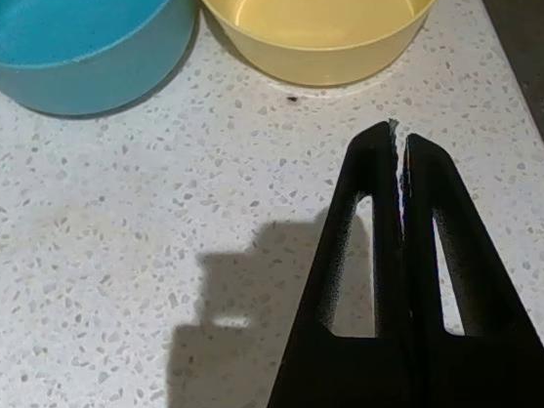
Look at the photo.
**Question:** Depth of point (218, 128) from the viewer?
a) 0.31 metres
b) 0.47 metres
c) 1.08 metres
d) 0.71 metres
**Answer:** a)

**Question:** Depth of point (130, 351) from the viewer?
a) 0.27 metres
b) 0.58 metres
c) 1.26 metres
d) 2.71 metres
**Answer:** a)

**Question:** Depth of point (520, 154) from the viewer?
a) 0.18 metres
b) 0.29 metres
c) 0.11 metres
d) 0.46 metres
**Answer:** b)

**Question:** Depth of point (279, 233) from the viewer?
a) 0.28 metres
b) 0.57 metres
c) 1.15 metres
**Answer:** a)

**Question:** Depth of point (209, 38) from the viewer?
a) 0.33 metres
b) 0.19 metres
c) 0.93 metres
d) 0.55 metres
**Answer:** a)

